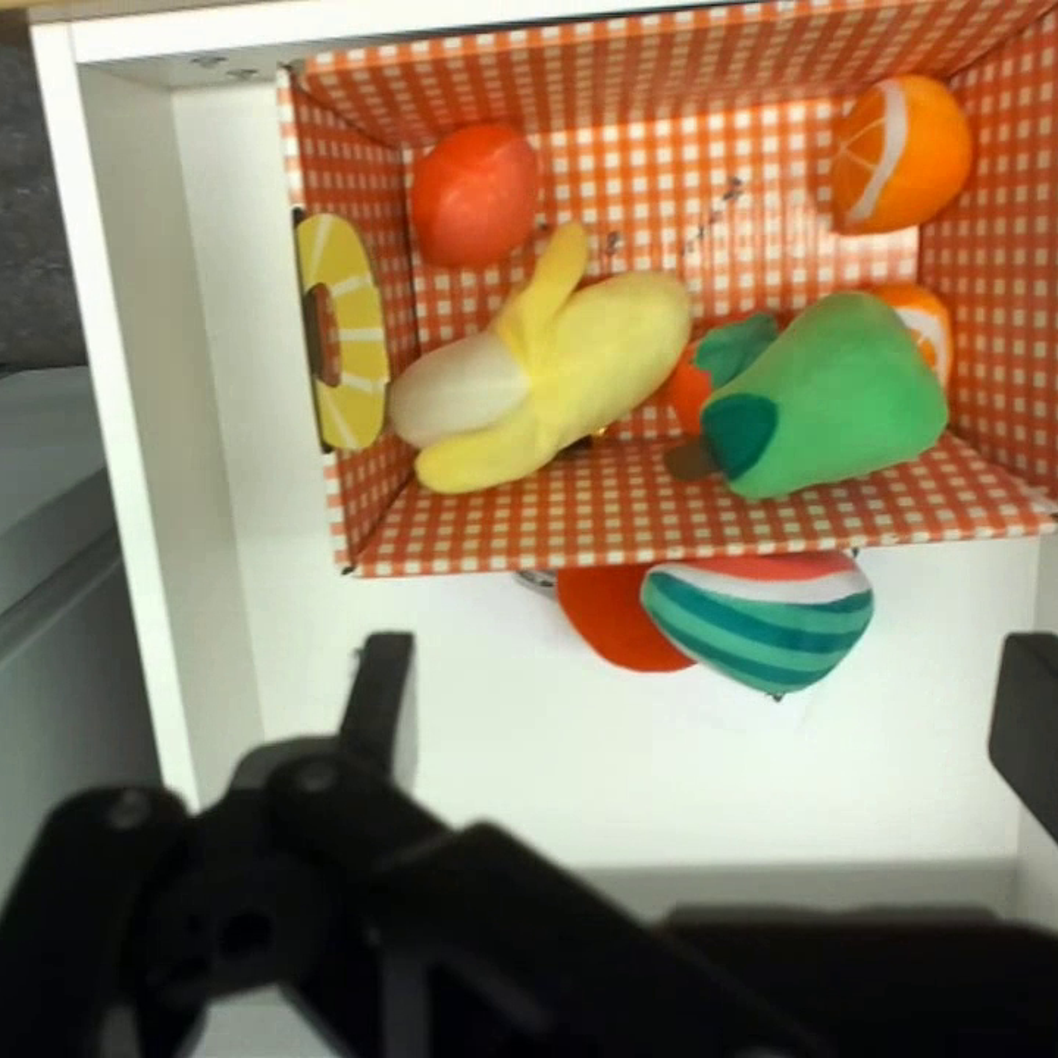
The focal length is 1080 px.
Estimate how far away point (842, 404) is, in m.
0.364
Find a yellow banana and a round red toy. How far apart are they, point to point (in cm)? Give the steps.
Yellow banana: pixel (600, 351), depth ≈ 40.9 cm
Round red toy: pixel (478, 196), depth ≈ 40.8 cm
Offset in the image plane ≈ 7.5 cm
Depth offset = 40.9 - 40.8 = 0.1 cm
Straight-line distance = √(offset in the image plane² + depth offset²) = √(7.5² + 0.1²) = 7.5 cm
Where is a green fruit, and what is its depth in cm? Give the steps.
Pixel: (847, 397)
Edges: (718, 465), (919, 350)
Apparent span = √((919 - 718)² + (465 - 350)²) = 232 px
Real span ≈ 7.7 cm
Depth = focal length · real span / apparent span = 1080 · 7.7 / 232 = 35.8 cm
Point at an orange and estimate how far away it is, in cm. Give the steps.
Pixel: (908, 153)
Edges: (893, 78), (907, 227)
Apparent span = √((907 - 893)² + (227 - 78)²) = 150 px
Real span ≈ 5.4 cm
Depth = focal length · real span / apparent span = 1080 · 5.4 / 150 = 38.9 cm
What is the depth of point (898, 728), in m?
0.514
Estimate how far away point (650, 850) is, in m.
0.551
